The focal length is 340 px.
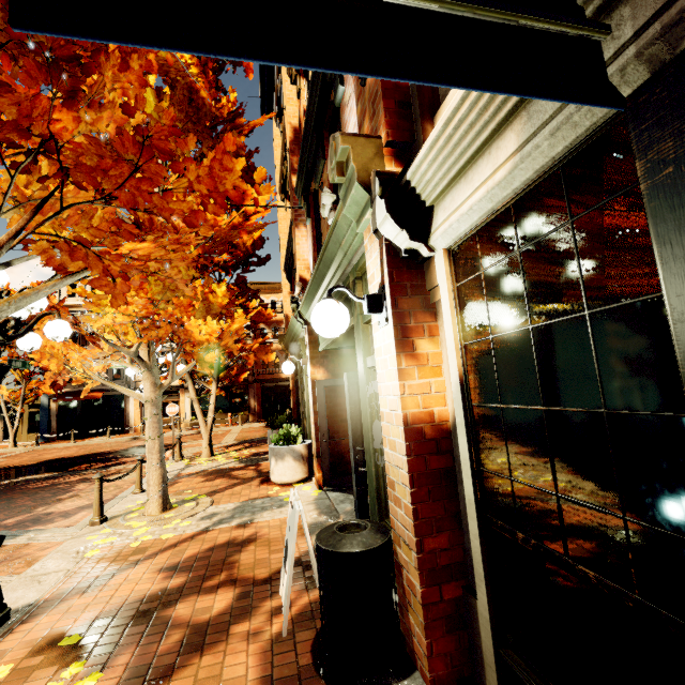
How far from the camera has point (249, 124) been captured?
8242 mm

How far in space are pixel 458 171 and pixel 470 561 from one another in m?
2.61

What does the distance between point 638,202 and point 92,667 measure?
4.72 m

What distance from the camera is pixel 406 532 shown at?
8.41 feet

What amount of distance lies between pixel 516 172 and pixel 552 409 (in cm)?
116

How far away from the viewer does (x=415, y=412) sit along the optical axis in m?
2.55

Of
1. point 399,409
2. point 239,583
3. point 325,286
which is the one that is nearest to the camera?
point 399,409

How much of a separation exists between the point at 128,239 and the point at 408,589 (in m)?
3.04

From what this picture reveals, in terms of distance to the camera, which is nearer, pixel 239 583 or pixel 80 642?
pixel 80 642

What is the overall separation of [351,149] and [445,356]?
182 cm

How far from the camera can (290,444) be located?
8.03 metres

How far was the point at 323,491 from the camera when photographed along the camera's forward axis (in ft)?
23.0

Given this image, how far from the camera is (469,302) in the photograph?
2270 mm

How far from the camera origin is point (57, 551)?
16.8ft

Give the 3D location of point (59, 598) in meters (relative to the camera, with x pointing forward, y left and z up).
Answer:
(3.88, 3.21, -2.90)

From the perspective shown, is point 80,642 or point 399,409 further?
point 80,642

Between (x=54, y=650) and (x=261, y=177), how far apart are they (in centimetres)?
439

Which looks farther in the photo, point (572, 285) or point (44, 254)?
point (44, 254)

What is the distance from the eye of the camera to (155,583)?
4.03m

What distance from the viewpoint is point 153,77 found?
6.28 m

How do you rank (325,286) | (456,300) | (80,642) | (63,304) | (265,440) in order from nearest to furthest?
(456,300)
(80,642)
(325,286)
(265,440)
(63,304)

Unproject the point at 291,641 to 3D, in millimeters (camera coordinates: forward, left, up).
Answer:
(2910, 432, -2542)

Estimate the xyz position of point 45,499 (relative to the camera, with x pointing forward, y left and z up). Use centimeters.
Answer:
(884, 767, -405)
